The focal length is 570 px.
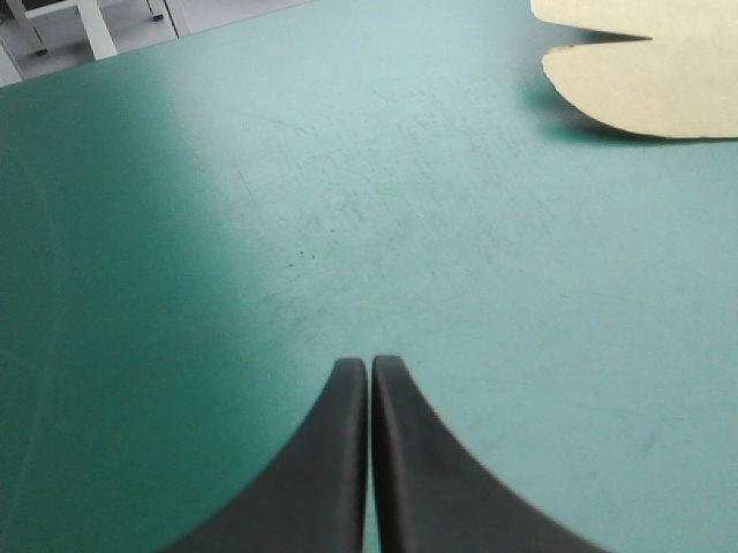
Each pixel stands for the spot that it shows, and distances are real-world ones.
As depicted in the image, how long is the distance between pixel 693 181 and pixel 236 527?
43.6cm

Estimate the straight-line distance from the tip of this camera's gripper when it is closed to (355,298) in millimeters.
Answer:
255

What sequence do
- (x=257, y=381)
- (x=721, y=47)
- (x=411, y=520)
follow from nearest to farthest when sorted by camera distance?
1. (x=411, y=520)
2. (x=257, y=381)
3. (x=721, y=47)

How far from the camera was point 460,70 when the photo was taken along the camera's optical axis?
555 millimetres

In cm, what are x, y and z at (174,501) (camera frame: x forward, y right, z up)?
(29.6, -9.8, -13.1)

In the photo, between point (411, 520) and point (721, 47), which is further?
point (721, 47)

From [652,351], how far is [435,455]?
28.8 cm

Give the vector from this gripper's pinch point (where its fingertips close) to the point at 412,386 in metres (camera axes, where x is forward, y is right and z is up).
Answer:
(-0.021, 0.007, 0.007)

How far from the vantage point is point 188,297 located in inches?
15.46

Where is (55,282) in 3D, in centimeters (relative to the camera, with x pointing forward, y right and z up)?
(41.7, -22.3, -2.5)

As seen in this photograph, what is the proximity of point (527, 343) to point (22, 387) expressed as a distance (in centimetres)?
30.9

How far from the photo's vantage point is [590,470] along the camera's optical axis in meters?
0.283

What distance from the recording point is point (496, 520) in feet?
0.209

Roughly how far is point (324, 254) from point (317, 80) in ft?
0.796

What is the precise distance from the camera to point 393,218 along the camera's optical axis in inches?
16.66

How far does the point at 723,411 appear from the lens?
295 mm

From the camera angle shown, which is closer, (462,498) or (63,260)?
(462,498)

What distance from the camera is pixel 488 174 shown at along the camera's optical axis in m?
0.445

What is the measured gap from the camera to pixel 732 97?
469mm

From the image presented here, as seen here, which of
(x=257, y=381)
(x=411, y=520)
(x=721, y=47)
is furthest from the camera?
(x=721, y=47)

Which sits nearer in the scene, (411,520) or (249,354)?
(411,520)

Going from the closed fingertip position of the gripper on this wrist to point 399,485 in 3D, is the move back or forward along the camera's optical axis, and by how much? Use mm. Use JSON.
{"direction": "back", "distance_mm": 47}

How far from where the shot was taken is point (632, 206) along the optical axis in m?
0.403

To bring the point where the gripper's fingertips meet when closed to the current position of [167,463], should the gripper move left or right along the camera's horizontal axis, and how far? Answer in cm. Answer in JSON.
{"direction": "left", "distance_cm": 10.8}

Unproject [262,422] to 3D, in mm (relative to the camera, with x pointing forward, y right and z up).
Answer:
(321, -57, -98)

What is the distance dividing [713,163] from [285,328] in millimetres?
332

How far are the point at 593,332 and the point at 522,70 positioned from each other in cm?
30.0
